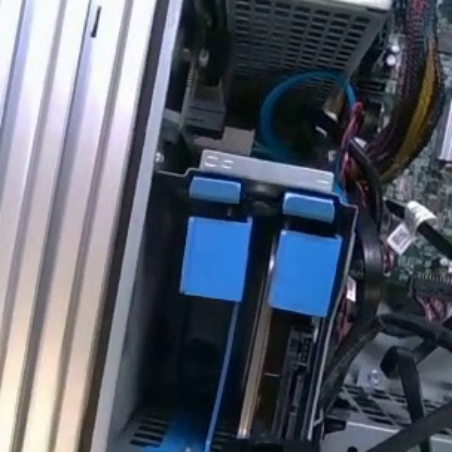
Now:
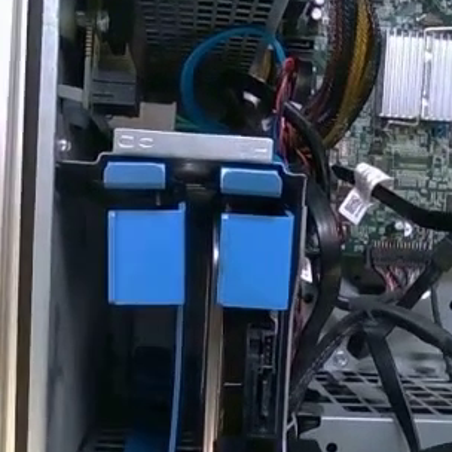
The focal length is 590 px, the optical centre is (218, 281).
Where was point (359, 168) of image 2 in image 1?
[409, 205]
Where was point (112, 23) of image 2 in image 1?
[211, 59]
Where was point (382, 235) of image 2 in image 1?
[427, 268]
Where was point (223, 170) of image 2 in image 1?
[287, 194]
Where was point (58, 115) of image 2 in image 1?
[160, 133]
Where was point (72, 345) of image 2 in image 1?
[139, 326]
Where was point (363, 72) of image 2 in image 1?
[425, 119]
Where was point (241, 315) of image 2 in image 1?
[287, 317]
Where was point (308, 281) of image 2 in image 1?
[352, 301]
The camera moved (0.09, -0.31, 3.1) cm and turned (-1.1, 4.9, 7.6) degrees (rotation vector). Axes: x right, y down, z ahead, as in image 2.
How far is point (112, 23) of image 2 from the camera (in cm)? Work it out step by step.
Same point in image 1: (211, 59)
Lens distortion: small
Without the rotation = (211, 59) rotated by (1.1, -4.9, -7.6) degrees = (130, 51)
Shift in y = 51 - 23 = 28 px
Pixels from centre = 51 - 281 = -230 px
Depth = (focal length * move down - pixels from centre * move ahead) / shift = (590 * (-0.31) - (-230) * 3.1) / 28 = (-182.9 - (-713)) / 28 = 530.1 / 28 = 18.9 cm
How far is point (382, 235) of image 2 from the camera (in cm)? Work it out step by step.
Same point in image 1: (427, 268)
Lens distortion: small
Without the rotation = (427, 268) rotated by (1.1, -4.9, -7.6) degrees = (368, 234)
Shift in x = 368 - 382 = -14 px
Pixels from centre = 368 - 218 = 150 px
Depth = (focal length * move right - pixels from centre * move ahead) / shift = (590 * 0.09 - 150 * 3.1) / (-14) = (53.1 - 465) / (-14) = -411.9 / (-14) = 29.4 cm
